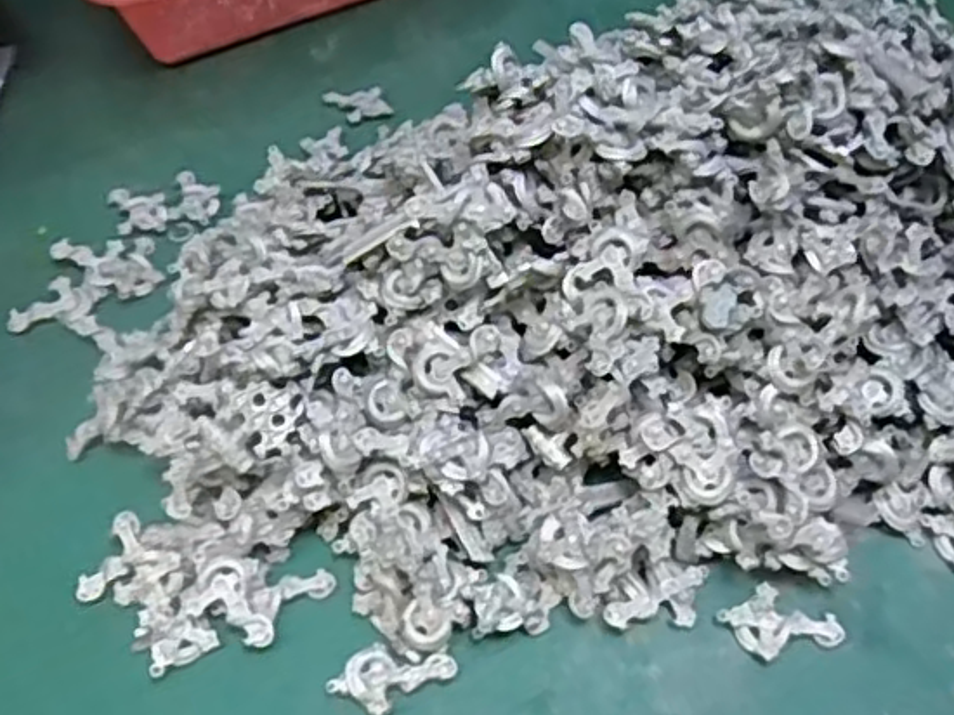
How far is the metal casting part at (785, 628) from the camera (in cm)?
42.7
